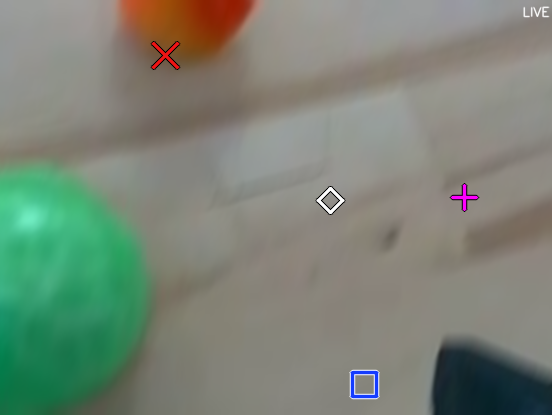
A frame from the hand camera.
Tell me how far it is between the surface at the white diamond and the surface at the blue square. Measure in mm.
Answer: I get 40mm.
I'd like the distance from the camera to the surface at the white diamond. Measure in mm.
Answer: I'd estimate 180mm.
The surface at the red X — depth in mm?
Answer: I'd say 181mm.
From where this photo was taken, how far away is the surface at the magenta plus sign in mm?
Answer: Roughly 189mm.
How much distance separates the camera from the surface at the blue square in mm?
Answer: It's about 169mm away.
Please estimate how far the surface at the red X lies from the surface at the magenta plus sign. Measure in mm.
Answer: Looks like 75mm.
